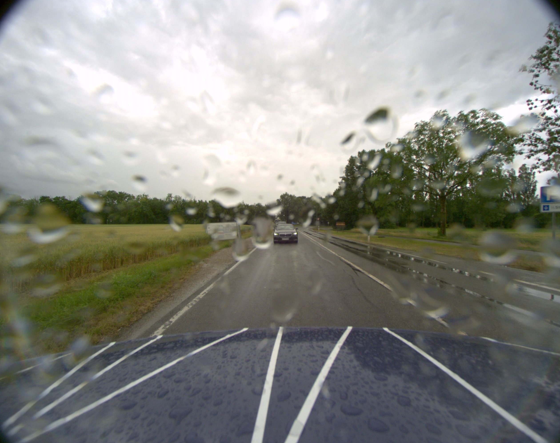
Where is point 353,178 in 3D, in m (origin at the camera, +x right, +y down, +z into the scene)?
(13.37, -7.77, 36.69)

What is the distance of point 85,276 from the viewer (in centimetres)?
721

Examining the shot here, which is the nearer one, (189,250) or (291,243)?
(189,250)

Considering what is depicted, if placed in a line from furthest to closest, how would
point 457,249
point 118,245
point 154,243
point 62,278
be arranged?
1. point 457,249
2. point 154,243
3. point 118,245
4. point 62,278

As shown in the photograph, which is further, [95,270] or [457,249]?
[457,249]

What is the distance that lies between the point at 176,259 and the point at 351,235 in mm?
22982

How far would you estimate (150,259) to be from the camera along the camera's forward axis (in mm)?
10474

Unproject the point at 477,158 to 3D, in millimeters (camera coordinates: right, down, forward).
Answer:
(17813, -5630, 18198)

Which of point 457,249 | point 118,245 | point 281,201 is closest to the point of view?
point 118,245

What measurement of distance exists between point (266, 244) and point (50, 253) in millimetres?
11154

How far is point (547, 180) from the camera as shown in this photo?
32.3 feet

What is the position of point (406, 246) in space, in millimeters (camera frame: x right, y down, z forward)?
(9370, 1826, 14838)

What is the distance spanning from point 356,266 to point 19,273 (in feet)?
33.0

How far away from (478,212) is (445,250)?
54299 mm

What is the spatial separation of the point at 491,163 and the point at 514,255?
15.9m

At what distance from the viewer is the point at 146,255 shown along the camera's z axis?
1010cm

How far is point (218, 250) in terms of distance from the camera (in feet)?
43.8

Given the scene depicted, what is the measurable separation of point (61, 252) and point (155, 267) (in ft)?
10.8

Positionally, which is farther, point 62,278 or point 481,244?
point 481,244

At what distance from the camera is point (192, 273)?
6.97 meters

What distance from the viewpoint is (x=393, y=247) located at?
13655 mm

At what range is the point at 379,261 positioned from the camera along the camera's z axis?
8500mm

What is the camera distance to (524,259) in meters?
9.37
